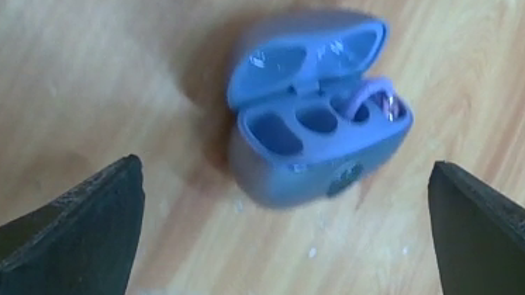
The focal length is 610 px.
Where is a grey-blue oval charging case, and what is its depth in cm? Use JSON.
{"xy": [307, 149], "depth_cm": 17.0}
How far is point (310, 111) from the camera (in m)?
0.18
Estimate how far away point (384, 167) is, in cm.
24.1
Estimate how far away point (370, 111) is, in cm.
18.7
